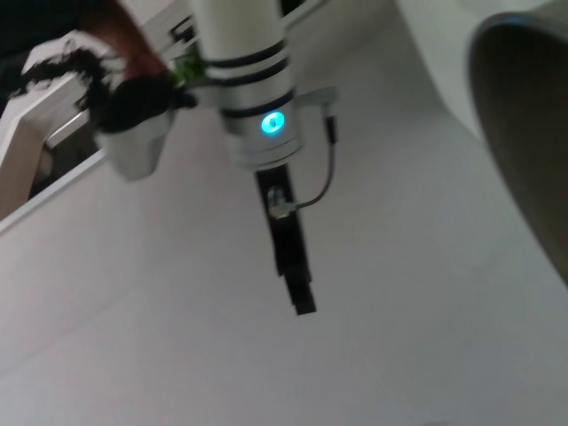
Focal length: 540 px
How far away from the viewer does the spot at pixel [453, 335] sit? Answer in cm. Digits only.
53

How far does the spot at pixel [390, 385] lie from the point of view of this shot? Answer in cm. Digits only.
54

What's the camera depth reading for the spot at pixel [221, 308]? Answer in cm. Digits only.
68

Find the distance between the spot at pixel [112, 303] and the camera. Answer in cm. Digits only.
77

From the camera, how far is the spot at pixel [345, 96]? Answer in cm. Digits only.
77

Find the real distance, not the image one, between the spot at pixel [390, 385] and the spot at pixel [221, 308]. Answer in cm. Digits only.
24

How far back from the lens is the spot at pixel [449, 172]? Answer in cm. Digits only.
63

I'd like to know the distance between the spot at pixel [453, 335] and the spot at pixel [112, 303]. Answer in cm. Digits only.
47

